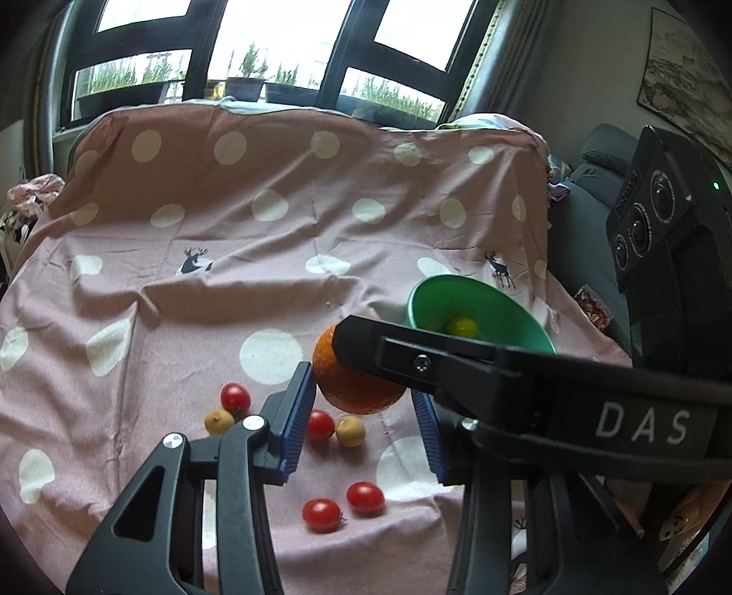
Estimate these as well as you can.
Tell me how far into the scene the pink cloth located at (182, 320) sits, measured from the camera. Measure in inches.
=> 10.7 inches
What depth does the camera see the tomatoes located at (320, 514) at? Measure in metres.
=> 0.158 metres
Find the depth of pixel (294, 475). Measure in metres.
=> 0.195 metres
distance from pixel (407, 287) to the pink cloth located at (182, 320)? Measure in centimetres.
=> 32.2 centimetres
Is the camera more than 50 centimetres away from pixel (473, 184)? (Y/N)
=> Y
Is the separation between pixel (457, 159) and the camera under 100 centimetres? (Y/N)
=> Y
